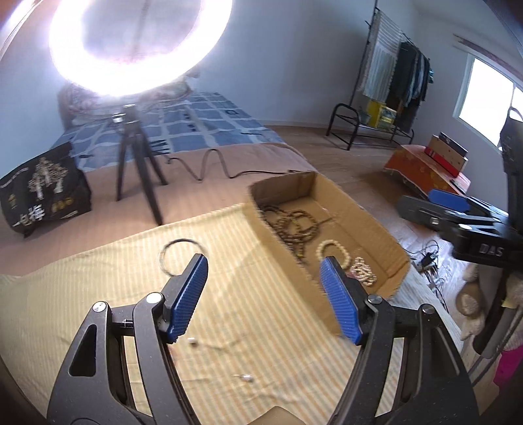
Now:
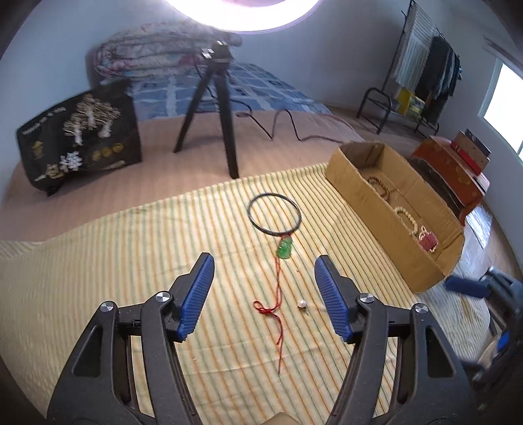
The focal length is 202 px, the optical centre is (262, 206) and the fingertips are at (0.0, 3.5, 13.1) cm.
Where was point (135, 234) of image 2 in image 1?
[80, 275]
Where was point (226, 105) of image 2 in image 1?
[144, 160]
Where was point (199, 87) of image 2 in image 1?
[122, 144]
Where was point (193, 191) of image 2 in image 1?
[120, 240]
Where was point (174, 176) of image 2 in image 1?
[110, 225]
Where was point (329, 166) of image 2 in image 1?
[245, 206]
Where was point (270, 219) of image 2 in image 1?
[177, 264]
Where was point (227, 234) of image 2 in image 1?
[140, 278]
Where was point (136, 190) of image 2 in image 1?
[83, 237]
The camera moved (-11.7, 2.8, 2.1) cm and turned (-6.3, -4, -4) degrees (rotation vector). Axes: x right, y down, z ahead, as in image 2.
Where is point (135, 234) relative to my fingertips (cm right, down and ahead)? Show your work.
Match in image 1: (80, 275)
Lens distortion: too large to triangulate
Depth ~ 20.3 cm
Right of the camera ~ -14.9 cm
Down from the camera ~ 3.4 cm
From the fingertips = (right, down, depth) - fingertips = (-14.9, 3.4, 20.3) - (0.0, 3.5, 13.1) = (-14.9, -0.1, 7.2) cm
Would closing now pinch that exact spot? no
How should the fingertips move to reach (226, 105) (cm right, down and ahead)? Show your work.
Match in image 1: (144, 160)
Lens distortion: too large to triangulate
Depth ~ 25.5 cm
Right of the camera ~ -5.0 cm
Down from the camera ~ -14.1 cm
From the fingertips = (right, down, depth) - fingertips = (-5.0, -14.1, 25.5) - (0.0, 3.5, 13.1) = (-5.0, -17.6, 12.4) cm
Would closing now pinch that exact spot? no
